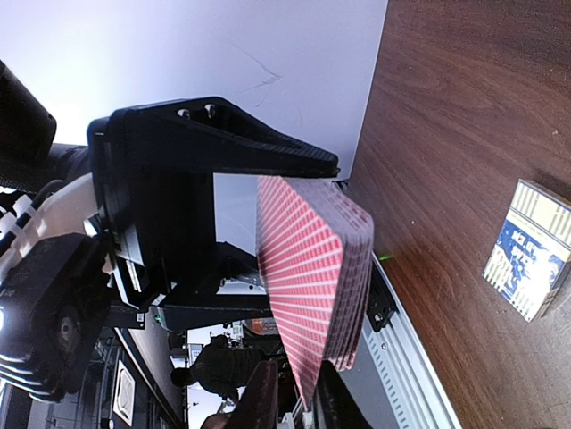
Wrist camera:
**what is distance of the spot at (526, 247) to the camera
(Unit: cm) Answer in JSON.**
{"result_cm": 17.9}

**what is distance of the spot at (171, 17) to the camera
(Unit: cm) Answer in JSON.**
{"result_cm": 38.5}

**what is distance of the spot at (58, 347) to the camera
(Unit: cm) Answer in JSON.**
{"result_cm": 6.4}

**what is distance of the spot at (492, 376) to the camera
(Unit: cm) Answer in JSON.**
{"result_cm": 21.3}

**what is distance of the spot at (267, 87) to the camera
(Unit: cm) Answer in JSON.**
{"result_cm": 48.9}

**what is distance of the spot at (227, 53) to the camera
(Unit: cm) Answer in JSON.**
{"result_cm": 44.1}

